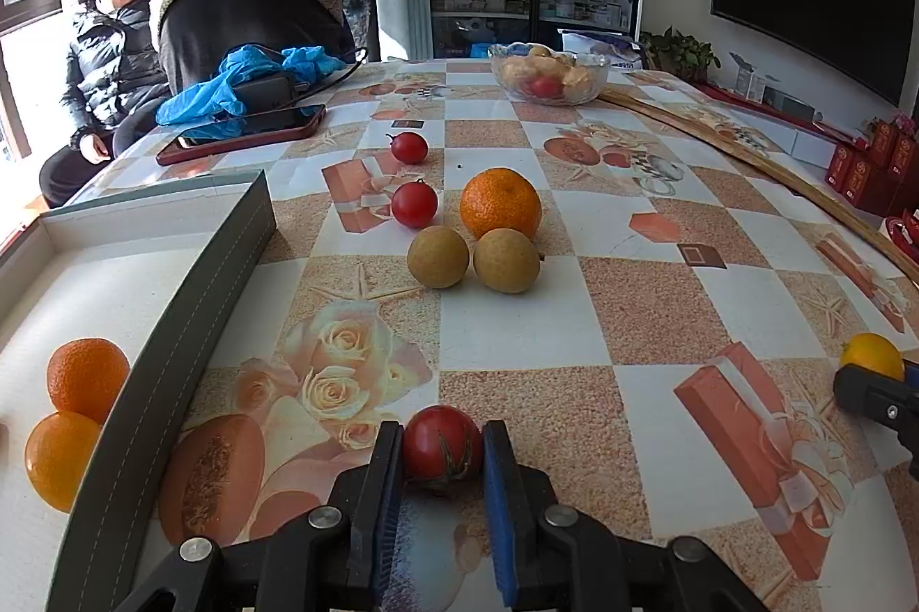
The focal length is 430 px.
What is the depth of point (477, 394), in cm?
14.1
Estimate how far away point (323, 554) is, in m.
0.069
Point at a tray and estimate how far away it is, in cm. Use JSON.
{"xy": [150, 273], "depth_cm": 19.2}
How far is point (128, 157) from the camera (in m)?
0.336
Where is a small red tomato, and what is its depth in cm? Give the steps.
Location: (441, 436)
Edges: (403, 444), (482, 444)
Span in the image = 482 - 403 = 79 px
Real span: about 2.1 cm
Distance = focal length * real span / span in the image = 430 * 2.1 / 79 = 11.4 cm
